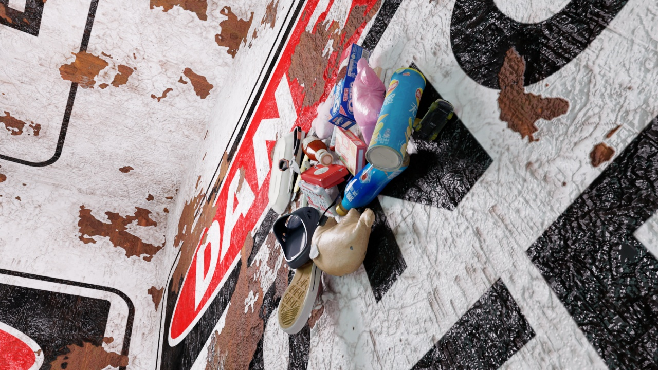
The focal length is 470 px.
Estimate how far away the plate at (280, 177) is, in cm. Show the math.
Edge pixels: (287, 133), (277, 214)
Physical size across the view ≈ 25.7 cm
Size in pixels = √((287 − 277)² + (214 − 133)²) = 82 px
Depth = focal length × physical size / size in pixels = 470 × 25.7 / 82 = 147.3 cm
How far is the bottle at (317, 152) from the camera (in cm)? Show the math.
Edge pixels: (305, 137), (330, 164)
Physical size across the view ≈ 9.8 cm
Size in pixels = √((330 − 305)² + (164 − 137)²) = 37 px
Depth = focal length × physical size / size in pixels = 470 × 9.8 / 37 = 124.5 cm
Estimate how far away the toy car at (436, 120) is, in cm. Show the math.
Edge pixels: (447, 100), (417, 138)
Physical size across the view ≈ 8.7 cm
Size in pixels = √((447 − 417)² + (138 − 100)²) = 48 px
Depth = focal length × physical size / size in pixels = 470 × 8.7 / 48 = 85.2 cm
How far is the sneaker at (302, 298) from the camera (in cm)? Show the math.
Edge pixels: (316, 265), (284, 332)
Physical size across the view ≈ 16.6 cm
Size in pixels = √((316 − 284)² + (332 − 265)²) = 74 px
Depth = focal length × physical size / size in pixels = 470 × 16.6 / 74 = 105.4 cm
